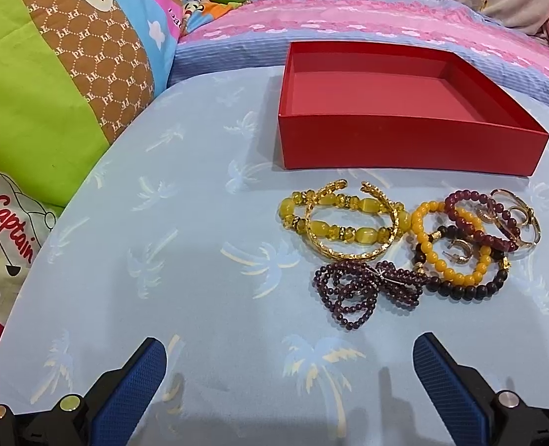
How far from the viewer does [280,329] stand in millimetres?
155

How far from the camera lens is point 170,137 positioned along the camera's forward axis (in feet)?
1.022

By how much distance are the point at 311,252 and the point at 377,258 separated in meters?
0.041

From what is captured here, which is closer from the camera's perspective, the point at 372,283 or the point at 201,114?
the point at 372,283

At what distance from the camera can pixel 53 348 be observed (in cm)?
15.3

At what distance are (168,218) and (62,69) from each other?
245mm

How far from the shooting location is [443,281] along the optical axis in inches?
6.18

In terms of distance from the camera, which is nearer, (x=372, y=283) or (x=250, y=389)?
(x=250, y=389)

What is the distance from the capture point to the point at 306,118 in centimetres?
20.7

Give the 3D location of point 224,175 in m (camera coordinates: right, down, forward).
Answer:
(-0.042, -0.040, 0.250)

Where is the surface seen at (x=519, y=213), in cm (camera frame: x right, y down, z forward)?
(19.7, -1.2, 18.8)

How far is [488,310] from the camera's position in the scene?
0.142 meters

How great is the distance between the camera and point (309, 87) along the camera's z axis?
1.169ft

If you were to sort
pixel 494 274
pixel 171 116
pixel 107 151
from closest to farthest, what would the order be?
pixel 494 274 < pixel 107 151 < pixel 171 116

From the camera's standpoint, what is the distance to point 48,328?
0.164 metres

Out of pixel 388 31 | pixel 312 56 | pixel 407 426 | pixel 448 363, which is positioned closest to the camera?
pixel 448 363

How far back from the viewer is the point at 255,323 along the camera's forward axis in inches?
6.25

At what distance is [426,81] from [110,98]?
427 millimetres

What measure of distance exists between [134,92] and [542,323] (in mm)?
500

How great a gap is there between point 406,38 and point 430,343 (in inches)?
20.96

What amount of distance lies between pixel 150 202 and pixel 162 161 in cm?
5.8

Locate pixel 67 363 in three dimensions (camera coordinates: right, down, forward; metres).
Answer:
(-0.134, 0.086, 0.146)

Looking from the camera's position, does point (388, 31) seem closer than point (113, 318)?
No
